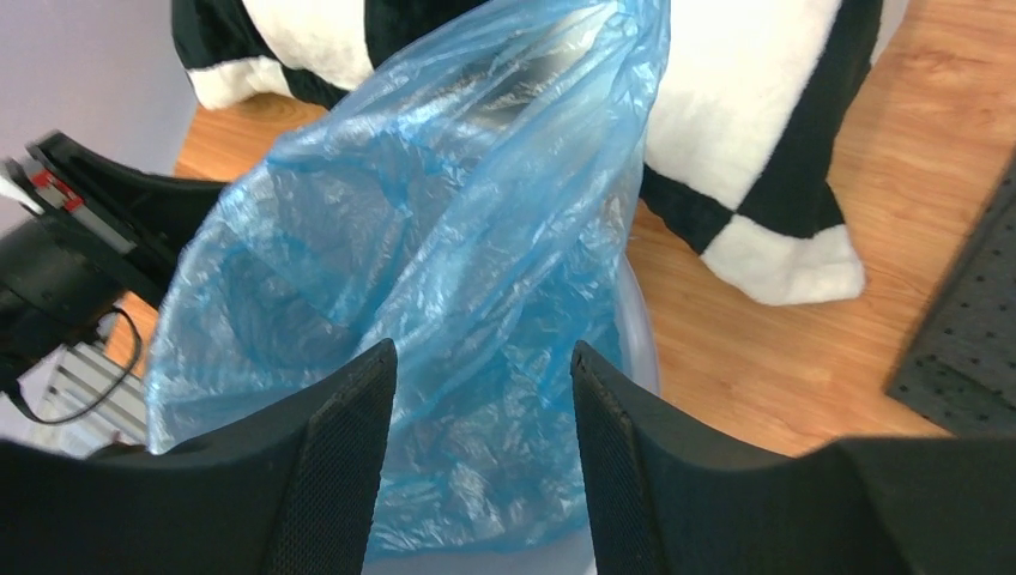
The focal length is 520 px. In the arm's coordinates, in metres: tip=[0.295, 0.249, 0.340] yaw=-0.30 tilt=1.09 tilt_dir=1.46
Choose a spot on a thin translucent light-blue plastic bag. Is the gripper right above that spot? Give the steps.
Thin translucent light-blue plastic bag: at (477, 114)
Where the gripper would land: (623, 372)
Error right in the image ≈ -0.021 m
Error up in the image ≈ 0.100 m
Image right, in the arm's axes = (cos(yaw), sin(yaw)) = (cos(-0.30), sin(-0.30)) = (0.955, -0.296)
Image up, in the arm's axes = (-sin(yaw), cos(yaw)) = (0.296, 0.955)
Move = error right × image right + error up × image up = -0.021 × (0.955, -0.296) + 0.100 × (0.296, 0.955) = (0.010, 0.102) m
Goal = tip + move = (0.295, 0.249) + (0.010, 0.102) = (0.305, 0.351) m
Distance to move = √(0.010² + 0.102²) = 0.102 m
Lined up (within 0.02 m)? 0.102 ≥ 0.02, so no
